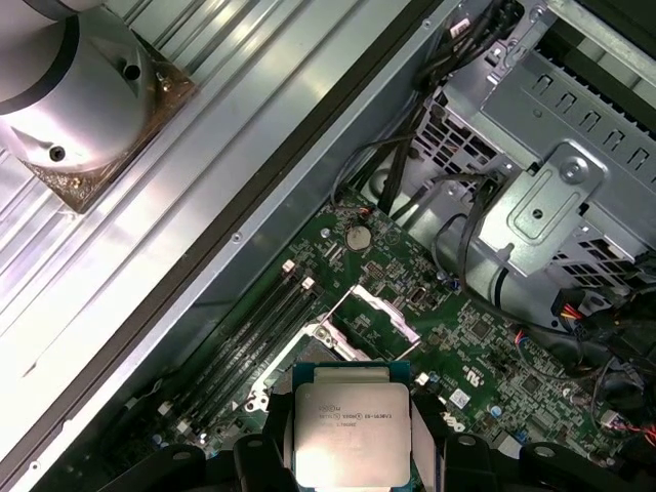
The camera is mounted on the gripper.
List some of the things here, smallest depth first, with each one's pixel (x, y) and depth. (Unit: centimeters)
- black cable bundle: [500, 15]; 23.0 cm
- green motherboard: [380, 288]; 33.2 cm

